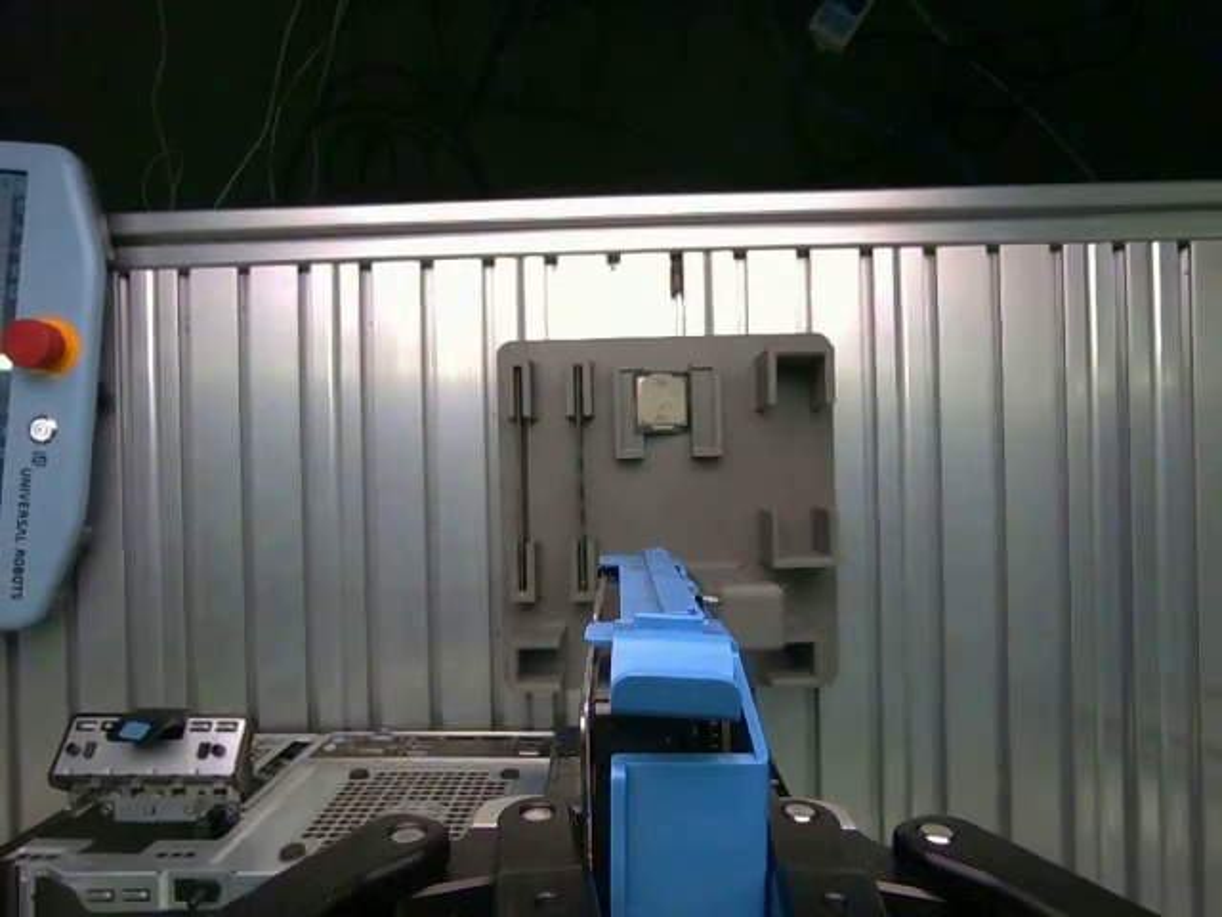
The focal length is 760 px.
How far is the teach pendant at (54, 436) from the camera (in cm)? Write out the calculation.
Physical size: about 27.8 cm
Edges: (54, 146), (54, 602)
Size in pixels = 602 - 146 = 456 px
Depth = focal length * physical size / size in pixels = 760 * 27.8 / 456 = 46.3 cm
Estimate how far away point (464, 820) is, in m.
0.359
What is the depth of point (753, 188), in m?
1.316
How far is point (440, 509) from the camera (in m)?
0.482
